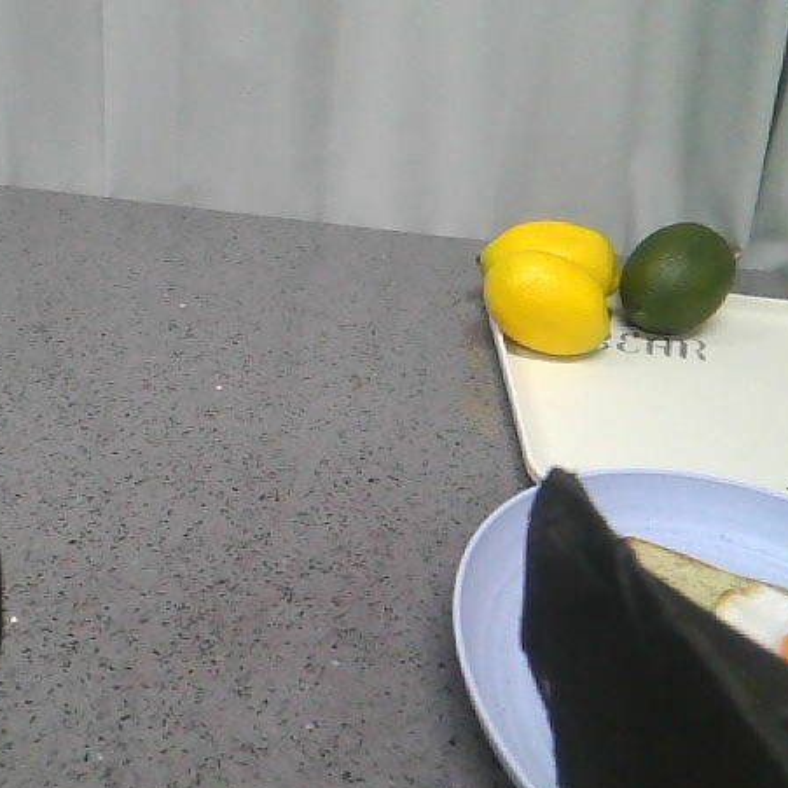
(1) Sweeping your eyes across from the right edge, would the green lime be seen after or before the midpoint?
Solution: before
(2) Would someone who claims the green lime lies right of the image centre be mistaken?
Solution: no
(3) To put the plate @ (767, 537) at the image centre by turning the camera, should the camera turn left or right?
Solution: right
